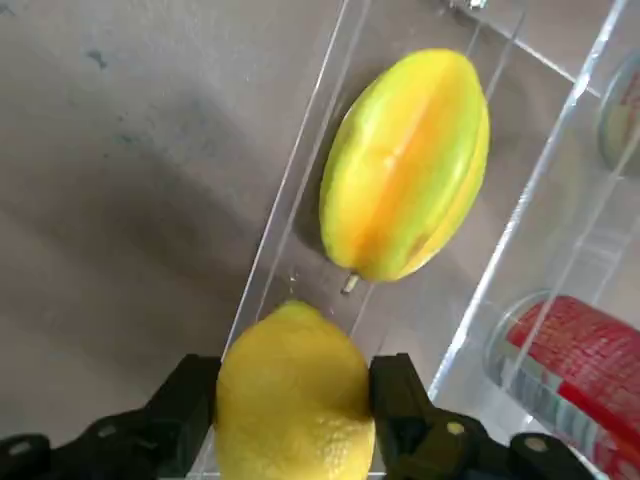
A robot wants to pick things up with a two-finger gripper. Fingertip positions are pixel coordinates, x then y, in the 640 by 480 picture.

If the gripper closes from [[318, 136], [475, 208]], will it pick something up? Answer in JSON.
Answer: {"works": true}

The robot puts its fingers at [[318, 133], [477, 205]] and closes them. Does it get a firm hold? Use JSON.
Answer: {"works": true}

